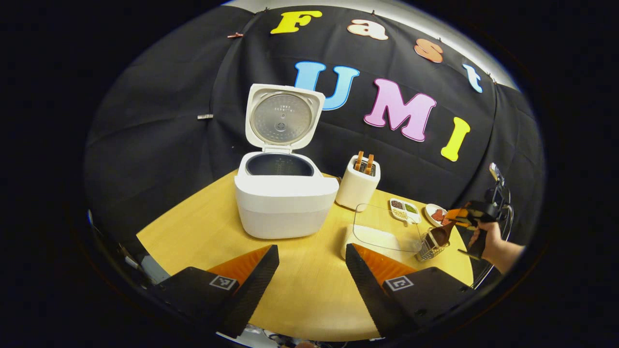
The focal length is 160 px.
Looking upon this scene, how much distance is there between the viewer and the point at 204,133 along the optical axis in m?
0.732

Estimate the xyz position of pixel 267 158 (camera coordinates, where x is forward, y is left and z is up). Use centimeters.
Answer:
(50.1, 14.7, 7.0)

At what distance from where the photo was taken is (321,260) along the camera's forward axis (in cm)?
33.5

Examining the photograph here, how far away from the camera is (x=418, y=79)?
47.3 cm

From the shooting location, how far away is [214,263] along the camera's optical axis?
0.251 m

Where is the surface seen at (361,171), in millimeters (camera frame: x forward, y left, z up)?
(537, -184, 21)

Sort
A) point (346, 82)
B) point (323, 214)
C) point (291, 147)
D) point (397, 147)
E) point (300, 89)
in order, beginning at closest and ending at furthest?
point (323, 214)
point (300, 89)
point (291, 147)
point (346, 82)
point (397, 147)

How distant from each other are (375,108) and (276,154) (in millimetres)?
527

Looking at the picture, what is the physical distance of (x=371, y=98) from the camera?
24.10 inches

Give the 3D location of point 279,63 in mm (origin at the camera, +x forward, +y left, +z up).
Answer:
(593, 168, 681)

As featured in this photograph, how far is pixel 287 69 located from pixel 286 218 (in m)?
0.790

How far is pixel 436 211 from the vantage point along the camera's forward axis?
0.585 metres

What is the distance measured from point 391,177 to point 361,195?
0.362m

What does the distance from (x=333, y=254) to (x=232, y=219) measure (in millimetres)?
305

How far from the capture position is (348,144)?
29.22 inches

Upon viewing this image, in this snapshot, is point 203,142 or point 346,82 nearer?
point 346,82

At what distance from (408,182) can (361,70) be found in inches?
28.01

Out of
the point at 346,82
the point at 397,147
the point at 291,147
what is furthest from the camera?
the point at 397,147

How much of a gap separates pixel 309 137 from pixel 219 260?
1.661 ft

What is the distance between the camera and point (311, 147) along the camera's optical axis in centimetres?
78.9

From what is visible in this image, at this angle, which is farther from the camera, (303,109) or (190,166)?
(190,166)

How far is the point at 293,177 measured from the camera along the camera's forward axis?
318 mm
